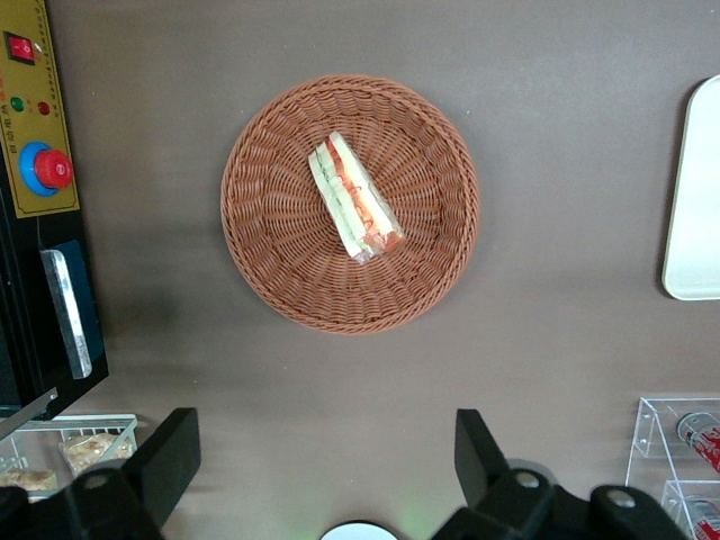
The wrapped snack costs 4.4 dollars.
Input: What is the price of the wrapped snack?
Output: The wrapped snack costs 4.4 dollars.
Input: Give me the range from the camera to point (347, 270). In centimeters, please.
Output: 55.3 cm.
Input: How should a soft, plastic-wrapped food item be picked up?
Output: Gently, without squeezing it
Input: Hey, which is nearer the camera, the basket seen at (269, 260) or the sandwich seen at (354, 200)?
Output: The sandwich.
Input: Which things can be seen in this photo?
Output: Wrapped sandwich, wicker basket, oven-like appliance, white tray, wire rack with packages, clear holder with cans, gripper
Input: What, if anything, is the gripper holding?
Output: Nothing
